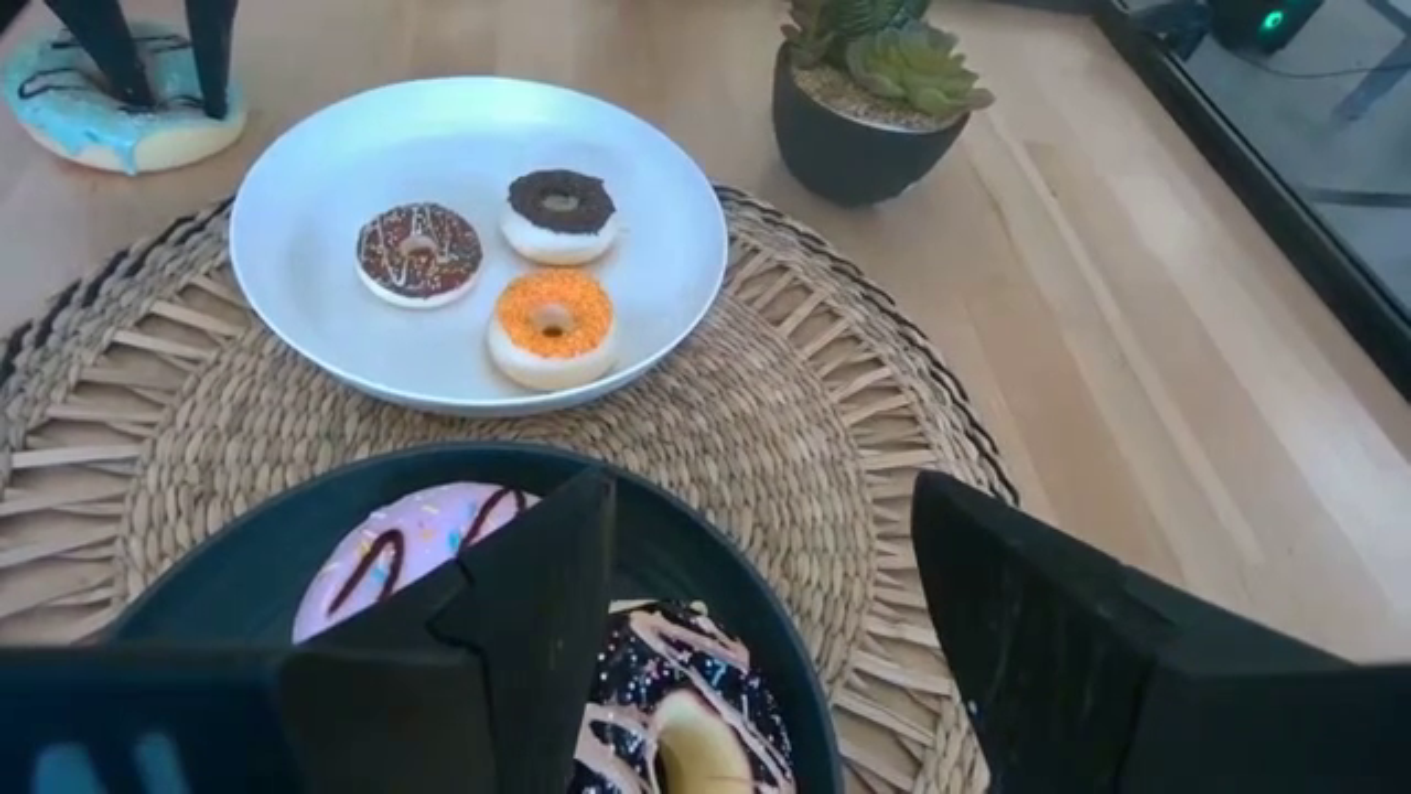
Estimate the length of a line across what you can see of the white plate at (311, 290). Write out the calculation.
Real size ≈ 19.1 cm
Edge pixels: (230, 245), (726, 245)
Apparent size = 726 − 230 = 496 px
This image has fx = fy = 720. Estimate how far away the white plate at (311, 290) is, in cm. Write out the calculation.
Distance from the camera = focal length × real size / apparent size = 720 × 19.1 / 496 = 27.7 cm
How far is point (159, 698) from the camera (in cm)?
3.4
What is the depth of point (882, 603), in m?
0.255
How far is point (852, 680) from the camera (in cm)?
23.6
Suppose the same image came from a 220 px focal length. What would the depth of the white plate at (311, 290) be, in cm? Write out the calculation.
Distance from the camera = focal length × real size / apparent size = 220 × 19.1 / 496 = 8.5 cm
